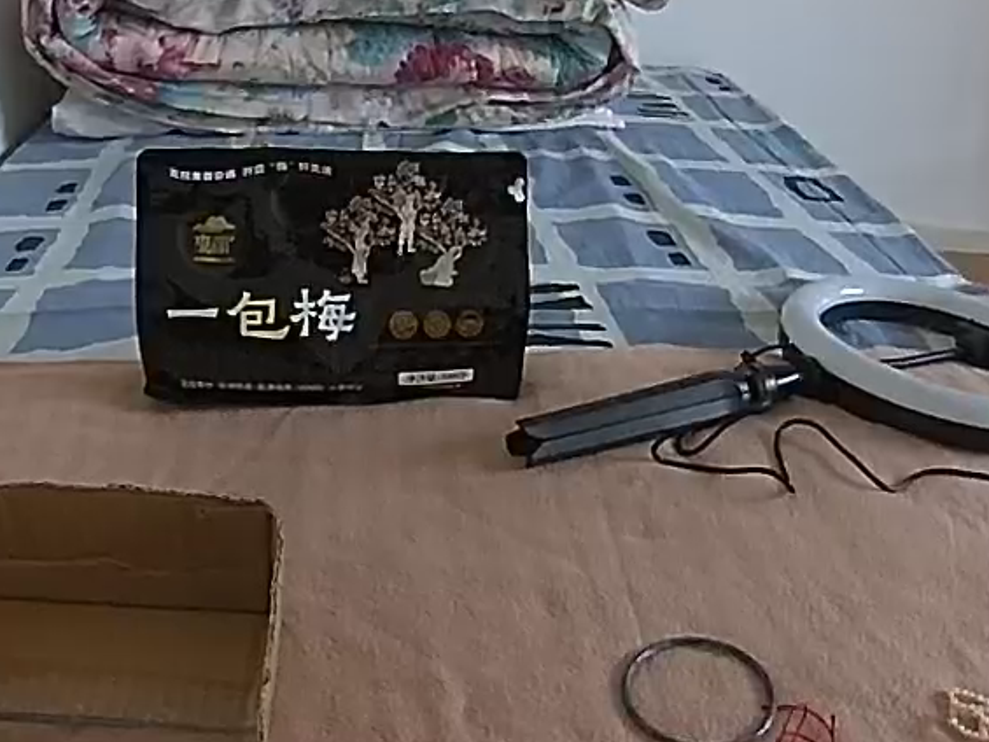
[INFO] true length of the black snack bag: 0.235 m
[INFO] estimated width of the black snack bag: 0.150 m
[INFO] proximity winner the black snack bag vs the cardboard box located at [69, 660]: the cardboard box
